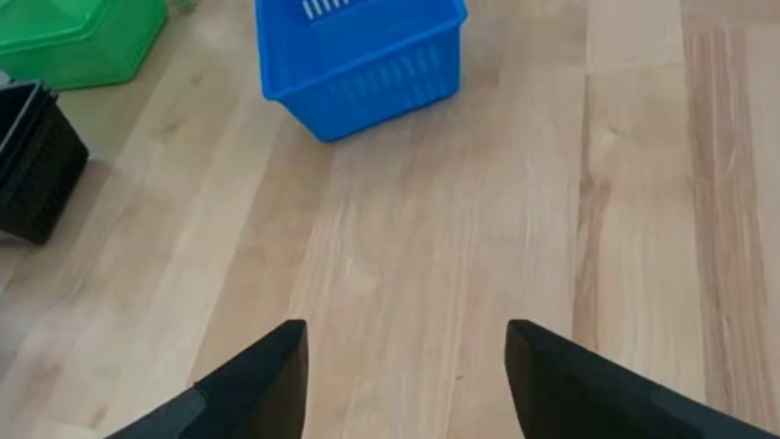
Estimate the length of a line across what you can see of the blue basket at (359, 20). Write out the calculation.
True size ≈ 11.3 cm
Opposite edges: (260, 52), (459, 52)
Apparent size = 459 - 260 = 199 px
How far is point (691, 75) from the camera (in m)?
0.263
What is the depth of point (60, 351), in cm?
31.9
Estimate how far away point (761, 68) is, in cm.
25.1
